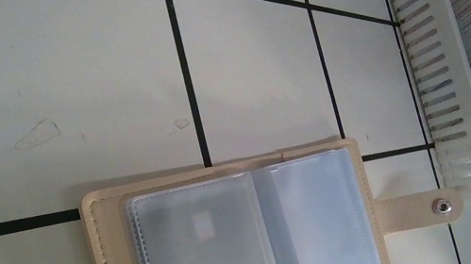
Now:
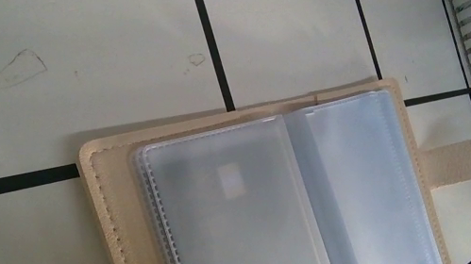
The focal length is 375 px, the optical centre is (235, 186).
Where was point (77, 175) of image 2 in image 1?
[79, 218]
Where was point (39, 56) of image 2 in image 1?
[55, 123]
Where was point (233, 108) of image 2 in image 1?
[210, 164]
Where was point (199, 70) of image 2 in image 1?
[183, 132]
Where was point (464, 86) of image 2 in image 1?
[423, 142]
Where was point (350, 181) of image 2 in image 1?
[308, 227]
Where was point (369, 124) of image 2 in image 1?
[328, 178]
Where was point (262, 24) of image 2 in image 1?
[239, 94]
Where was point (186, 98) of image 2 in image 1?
[171, 156]
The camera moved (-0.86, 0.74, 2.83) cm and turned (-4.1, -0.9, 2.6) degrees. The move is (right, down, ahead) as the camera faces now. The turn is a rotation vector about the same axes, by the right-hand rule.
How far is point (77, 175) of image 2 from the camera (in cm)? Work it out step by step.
In image 1: (79, 218)
Lens distortion: small
With the camera's turn undone = (79, 218) rotated by (4.1, 0.9, -2.6) degrees = (87, 198)
Disparity in y = 198 - 175 = 23 px
Pixels from centre = 198 - 186 = 12 px
Depth = (focal length * move down - pixels from centre * move ahead) / disparity = (375 * 0.74 - 12 * 2.83) / 23 = (277.5 - 33.96) / 23 = 243.54 / 23 = 10.6 cm
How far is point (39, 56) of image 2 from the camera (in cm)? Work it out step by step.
In image 1: (55, 123)
Lens distortion: small
With the camera's turn undone = (55, 123) rotated by (4.1, 0.9, -2.6) degrees = (56, 104)
Disparity in y = 104 - 56 = 48 px
Pixels from centre = 104 - 186 = -82 px
Depth = (focal length * move down - pixels from centre * move ahead) / disparity = (375 * 0.74 - (-82) * 2.83) / 48 = (277.5 - (-232.06)) / 48 = 509.56 / 48 = 10.6 cm
